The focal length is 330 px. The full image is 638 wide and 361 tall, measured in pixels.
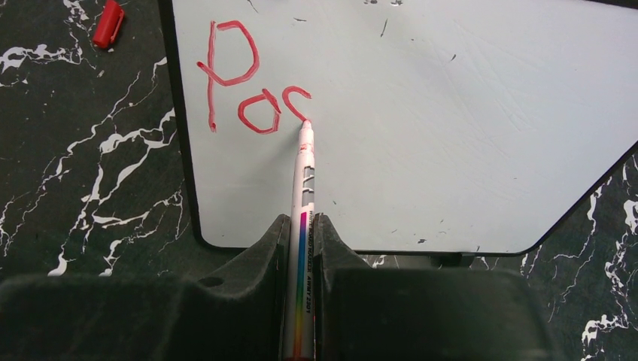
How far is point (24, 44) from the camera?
10.77 inches

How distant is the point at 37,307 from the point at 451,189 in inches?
9.31

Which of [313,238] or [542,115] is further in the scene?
[542,115]

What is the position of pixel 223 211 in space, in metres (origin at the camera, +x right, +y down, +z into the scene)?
(-0.068, 0.019, 0.229)

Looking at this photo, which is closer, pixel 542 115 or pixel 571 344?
pixel 542 115

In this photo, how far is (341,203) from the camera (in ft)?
0.77

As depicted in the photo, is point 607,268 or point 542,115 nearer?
point 542,115

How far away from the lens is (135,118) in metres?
0.28

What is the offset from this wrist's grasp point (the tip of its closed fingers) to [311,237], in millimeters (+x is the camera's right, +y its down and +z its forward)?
(4, 4, -19)

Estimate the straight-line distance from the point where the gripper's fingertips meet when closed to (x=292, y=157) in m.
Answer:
0.06

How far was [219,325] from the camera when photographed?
1.96 inches

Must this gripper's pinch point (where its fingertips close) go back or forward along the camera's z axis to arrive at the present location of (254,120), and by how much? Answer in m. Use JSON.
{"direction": "forward", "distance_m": 0.033}

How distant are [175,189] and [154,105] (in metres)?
0.08

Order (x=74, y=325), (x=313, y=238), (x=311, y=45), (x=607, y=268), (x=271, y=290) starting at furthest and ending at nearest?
(x=607, y=268) > (x=311, y=45) > (x=313, y=238) > (x=271, y=290) > (x=74, y=325)

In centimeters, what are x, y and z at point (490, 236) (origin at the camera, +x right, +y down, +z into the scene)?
(14.6, 4.5, 27.8)

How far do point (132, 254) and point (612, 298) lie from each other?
485 mm

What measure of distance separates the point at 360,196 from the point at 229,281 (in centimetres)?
16.5

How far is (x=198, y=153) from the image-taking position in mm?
194

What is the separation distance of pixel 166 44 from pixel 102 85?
6.98 inches

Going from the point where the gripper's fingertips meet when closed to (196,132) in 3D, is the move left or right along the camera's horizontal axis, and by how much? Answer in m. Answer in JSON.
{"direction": "left", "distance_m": 0.062}

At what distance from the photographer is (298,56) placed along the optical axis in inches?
6.30

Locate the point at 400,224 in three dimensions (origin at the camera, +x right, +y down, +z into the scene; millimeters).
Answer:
(64, 32, 256)

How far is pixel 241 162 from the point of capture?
201 mm

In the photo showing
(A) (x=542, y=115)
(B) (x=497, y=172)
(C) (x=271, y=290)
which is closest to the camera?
(C) (x=271, y=290)

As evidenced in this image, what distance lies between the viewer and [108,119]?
0.911 feet

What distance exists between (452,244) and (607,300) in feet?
0.72

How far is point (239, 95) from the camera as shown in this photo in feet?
0.56
